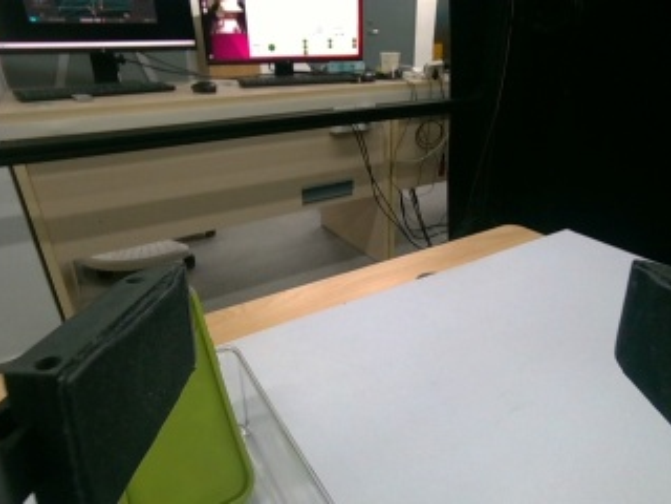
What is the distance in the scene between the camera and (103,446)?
64 mm

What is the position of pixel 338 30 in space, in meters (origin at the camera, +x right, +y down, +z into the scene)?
(0.014, -0.878, 1.792)

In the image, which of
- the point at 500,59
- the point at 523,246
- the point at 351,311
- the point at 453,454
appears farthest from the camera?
the point at 500,59

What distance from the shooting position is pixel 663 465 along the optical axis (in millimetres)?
307

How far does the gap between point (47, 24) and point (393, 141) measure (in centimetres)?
118.5

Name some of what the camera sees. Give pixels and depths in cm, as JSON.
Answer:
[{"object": "case", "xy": [185, 450], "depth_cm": 29.1}]

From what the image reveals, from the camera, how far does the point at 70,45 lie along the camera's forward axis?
146.7 centimetres

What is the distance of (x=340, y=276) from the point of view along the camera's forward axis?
61.6cm

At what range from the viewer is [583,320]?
46.9 centimetres

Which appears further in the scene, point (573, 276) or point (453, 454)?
point (573, 276)

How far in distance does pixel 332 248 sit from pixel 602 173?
115.1cm

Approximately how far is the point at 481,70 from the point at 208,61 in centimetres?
98.2

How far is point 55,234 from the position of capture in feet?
4.29

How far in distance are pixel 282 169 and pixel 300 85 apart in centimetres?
33.8

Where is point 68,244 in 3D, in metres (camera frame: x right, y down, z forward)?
(-0.770, -0.021, 1.334)

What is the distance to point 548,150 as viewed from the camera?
146.8cm

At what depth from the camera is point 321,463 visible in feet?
1.06

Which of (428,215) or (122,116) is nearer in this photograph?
(122,116)
